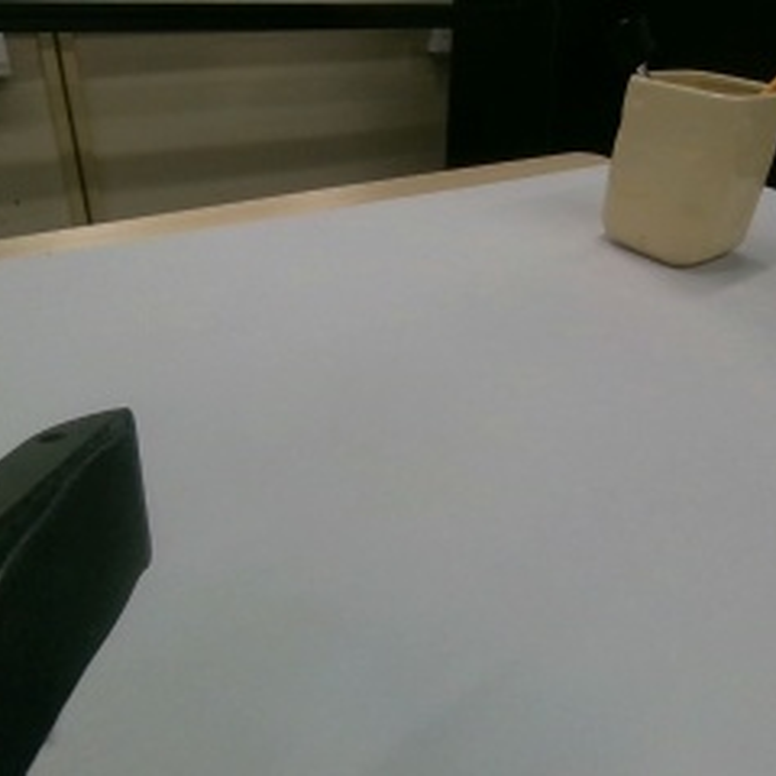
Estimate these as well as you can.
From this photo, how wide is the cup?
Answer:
Roughly 4 in.
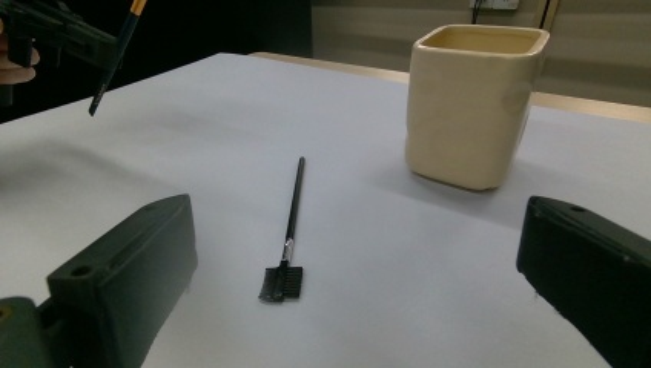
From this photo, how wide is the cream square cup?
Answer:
Roughly 3 in.
